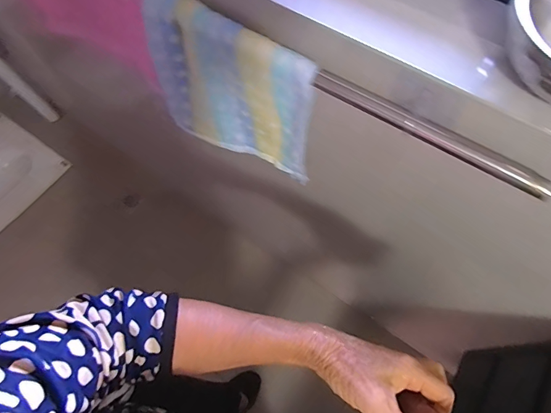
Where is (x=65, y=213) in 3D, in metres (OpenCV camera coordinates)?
(-0.788, 0.019, 1.499)

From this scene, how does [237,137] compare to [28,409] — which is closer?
[28,409]

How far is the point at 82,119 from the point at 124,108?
172 millimetres

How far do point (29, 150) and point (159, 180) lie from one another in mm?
624

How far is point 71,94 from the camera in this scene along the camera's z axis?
5.361 ft

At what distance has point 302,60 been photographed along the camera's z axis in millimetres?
363

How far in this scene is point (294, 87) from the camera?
1.274 feet

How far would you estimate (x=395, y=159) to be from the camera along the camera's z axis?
66.8 centimetres

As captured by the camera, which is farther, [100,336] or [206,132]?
[206,132]

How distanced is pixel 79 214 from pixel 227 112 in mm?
1195

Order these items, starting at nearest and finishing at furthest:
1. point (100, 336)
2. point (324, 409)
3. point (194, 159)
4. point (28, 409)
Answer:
point (28, 409) < point (100, 336) < point (324, 409) < point (194, 159)

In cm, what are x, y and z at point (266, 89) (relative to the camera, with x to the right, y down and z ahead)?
(-1.0, -13.7, 43.2)

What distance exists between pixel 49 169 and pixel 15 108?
316mm

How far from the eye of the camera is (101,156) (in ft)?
5.579

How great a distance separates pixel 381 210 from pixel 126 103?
55.34 inches

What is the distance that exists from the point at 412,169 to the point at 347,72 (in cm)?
34.4

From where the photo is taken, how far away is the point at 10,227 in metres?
1.459

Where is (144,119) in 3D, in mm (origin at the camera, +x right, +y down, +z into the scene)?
(-578, -392, 1711)

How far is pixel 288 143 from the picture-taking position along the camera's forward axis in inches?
19.36

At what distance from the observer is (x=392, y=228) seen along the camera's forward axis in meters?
0.687

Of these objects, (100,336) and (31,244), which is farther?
(31,244)

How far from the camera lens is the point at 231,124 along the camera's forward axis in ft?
1.772

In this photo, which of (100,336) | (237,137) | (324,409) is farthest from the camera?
(324,409)
